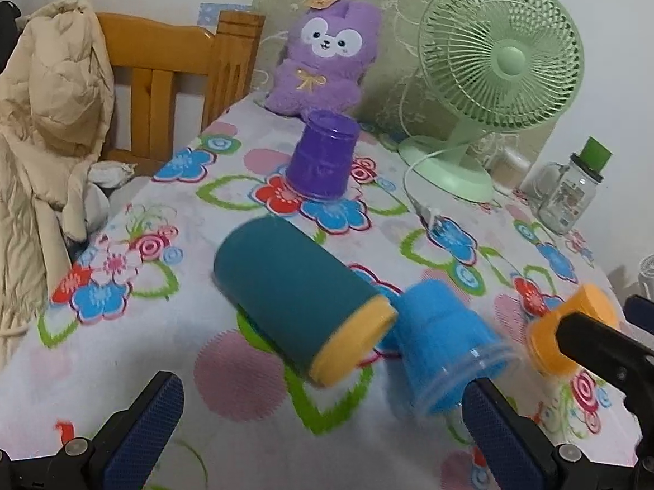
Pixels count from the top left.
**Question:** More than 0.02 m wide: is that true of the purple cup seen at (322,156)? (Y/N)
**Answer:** Y

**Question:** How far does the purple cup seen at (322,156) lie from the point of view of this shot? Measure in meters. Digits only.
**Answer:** 0.308

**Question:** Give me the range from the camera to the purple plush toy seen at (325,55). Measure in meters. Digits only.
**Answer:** 0.416

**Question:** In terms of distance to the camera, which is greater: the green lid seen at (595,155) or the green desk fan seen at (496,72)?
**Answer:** green lid

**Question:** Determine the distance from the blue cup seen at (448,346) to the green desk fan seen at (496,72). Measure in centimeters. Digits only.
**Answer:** 32.3

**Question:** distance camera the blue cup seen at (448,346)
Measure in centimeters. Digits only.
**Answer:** 18.0

